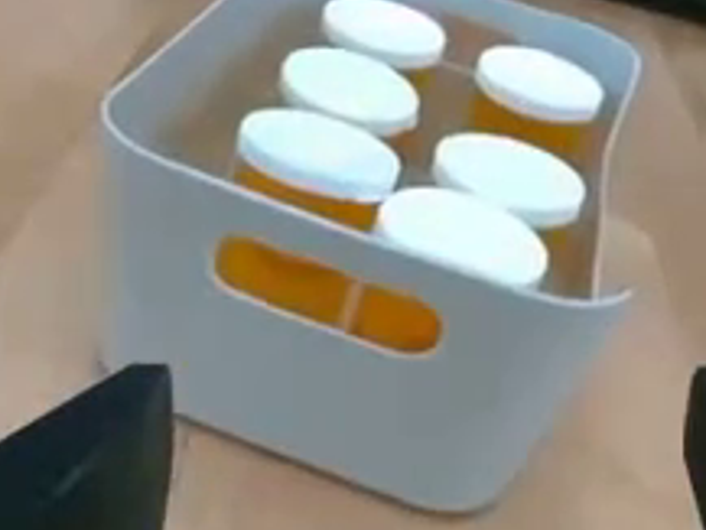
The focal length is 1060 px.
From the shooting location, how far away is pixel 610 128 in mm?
363

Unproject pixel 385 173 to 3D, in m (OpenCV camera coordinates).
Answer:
(0.009, -0.025, 0.289)

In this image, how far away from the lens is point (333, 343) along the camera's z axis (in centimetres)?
25.6

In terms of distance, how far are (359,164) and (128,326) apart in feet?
0.250

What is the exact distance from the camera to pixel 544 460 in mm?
323

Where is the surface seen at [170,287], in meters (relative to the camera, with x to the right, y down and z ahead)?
(-0.045, 0.005, 0.256)

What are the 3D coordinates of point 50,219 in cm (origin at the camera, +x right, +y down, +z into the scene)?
(-10.3, -1.6, 35.5)

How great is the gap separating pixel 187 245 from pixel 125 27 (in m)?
0.277

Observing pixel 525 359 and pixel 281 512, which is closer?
pixel 525 359

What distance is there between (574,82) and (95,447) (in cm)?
30.8

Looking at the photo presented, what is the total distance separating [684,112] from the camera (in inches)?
22.81

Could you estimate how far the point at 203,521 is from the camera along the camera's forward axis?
0.268 metres

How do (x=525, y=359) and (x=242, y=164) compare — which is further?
(x=242, y=164)

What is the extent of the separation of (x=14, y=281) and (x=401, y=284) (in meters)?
0.142

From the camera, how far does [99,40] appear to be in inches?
18.69

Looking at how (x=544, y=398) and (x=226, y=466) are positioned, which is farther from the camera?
(x=226, y=466)

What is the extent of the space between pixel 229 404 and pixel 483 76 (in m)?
0.155

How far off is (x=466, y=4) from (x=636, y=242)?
127mm

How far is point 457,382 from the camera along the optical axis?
0.254 m

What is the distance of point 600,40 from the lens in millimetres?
388

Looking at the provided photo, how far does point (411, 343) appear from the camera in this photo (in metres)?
0.260
